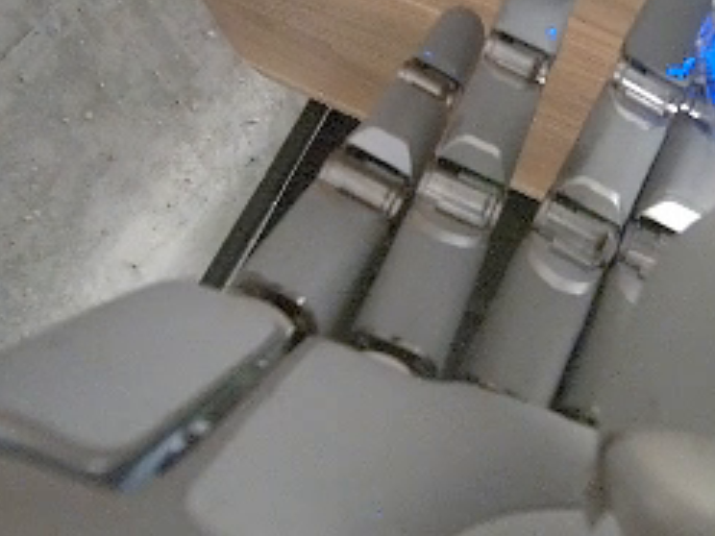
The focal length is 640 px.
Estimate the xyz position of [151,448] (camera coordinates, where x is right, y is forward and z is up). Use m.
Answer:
(-0.017, 0.066, -0.015)

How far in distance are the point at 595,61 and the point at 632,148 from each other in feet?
0.811

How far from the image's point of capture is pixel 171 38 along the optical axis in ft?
1.849

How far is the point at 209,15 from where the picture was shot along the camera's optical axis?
1.907 feet

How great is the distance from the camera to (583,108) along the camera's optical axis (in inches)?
14.52

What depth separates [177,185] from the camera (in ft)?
2.084

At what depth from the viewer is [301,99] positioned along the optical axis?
644 mm

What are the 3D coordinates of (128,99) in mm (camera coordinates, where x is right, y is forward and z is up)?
(-166, 557, 122)

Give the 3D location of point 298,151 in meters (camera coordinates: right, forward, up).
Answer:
(-0.047, 0.631, 0.102)

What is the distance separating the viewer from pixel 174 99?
23.27 inches

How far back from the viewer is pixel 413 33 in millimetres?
417

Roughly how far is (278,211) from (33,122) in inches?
7.33

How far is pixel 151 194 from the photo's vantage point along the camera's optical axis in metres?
0.615

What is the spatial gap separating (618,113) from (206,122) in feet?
1.813

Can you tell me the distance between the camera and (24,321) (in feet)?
1.874
